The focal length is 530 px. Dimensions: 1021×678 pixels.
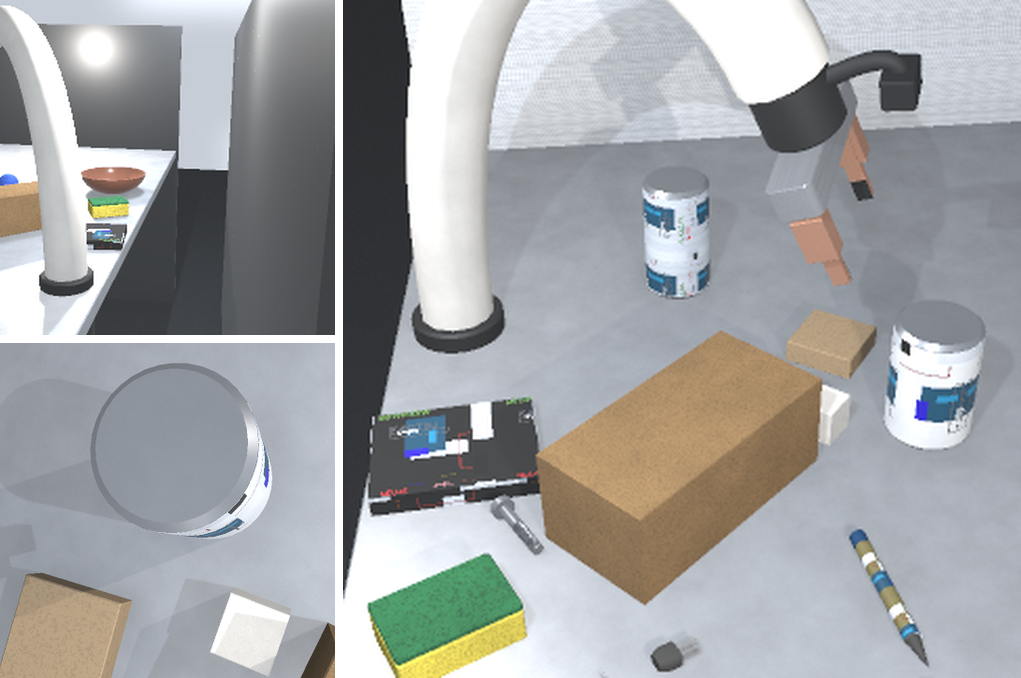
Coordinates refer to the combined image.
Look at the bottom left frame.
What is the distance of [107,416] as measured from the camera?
0.754ft

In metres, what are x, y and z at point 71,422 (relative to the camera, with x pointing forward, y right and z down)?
(0.355, -0.064, -0.059)

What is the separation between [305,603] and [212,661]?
2.60 inches

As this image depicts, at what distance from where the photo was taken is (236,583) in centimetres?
32.0

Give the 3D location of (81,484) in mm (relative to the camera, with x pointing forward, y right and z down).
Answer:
(350, -56, -17)

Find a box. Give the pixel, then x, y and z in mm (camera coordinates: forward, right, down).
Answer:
(64,641), at (321, -61, 77)

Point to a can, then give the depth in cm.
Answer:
(180, 453), 22.0 cm

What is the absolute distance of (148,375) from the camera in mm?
227

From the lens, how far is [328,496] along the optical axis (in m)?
0.310

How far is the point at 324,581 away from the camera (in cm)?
30.7

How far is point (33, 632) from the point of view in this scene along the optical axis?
0.326m

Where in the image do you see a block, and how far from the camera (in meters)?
(251, 631), 0.282 meters

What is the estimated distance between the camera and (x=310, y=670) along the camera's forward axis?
0.278 metres

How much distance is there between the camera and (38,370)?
364 millimetres
